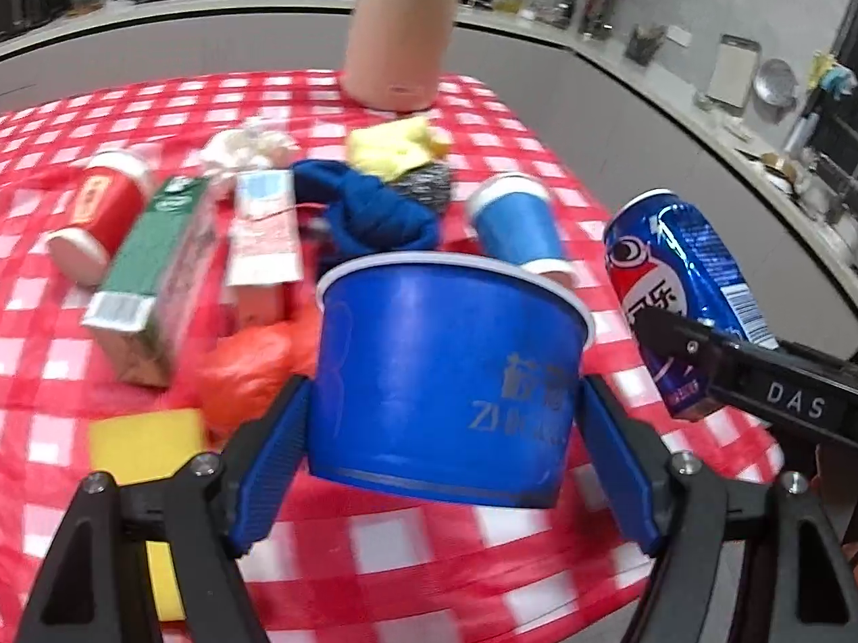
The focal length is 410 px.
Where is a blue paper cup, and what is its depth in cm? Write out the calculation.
Position in the image: (517, 224)
Opposite edges: (481, 248), (557, 224)
Size in pixels = sqrt((557 - 481)^2 + (248 - 224)^2) = 80 px
Actual size ≈ 5.6 cm
Depth = focal length * actual size / size in pixels = 410 * 5.6 / 80 = 28.7 cm
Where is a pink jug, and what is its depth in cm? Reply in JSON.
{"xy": [398, 21], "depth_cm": 39.5}
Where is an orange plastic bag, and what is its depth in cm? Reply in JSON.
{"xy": [246, 373], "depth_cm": 16.5}
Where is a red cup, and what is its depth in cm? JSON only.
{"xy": [98, 217], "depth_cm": 19.4}
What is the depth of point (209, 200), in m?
0.240
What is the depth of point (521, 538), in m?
0.174
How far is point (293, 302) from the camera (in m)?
0.206
